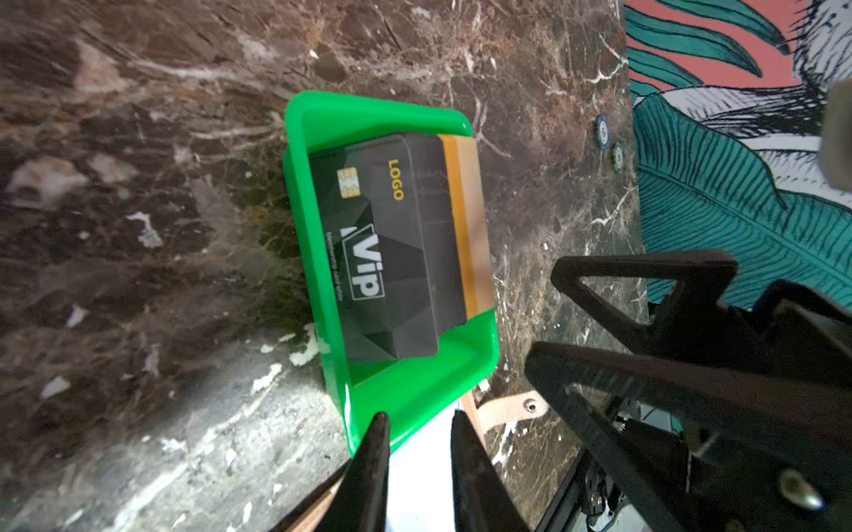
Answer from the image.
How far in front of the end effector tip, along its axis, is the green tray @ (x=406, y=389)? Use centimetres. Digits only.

4.5

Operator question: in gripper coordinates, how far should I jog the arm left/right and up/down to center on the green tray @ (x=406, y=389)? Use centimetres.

0.4 left, 3.5 down

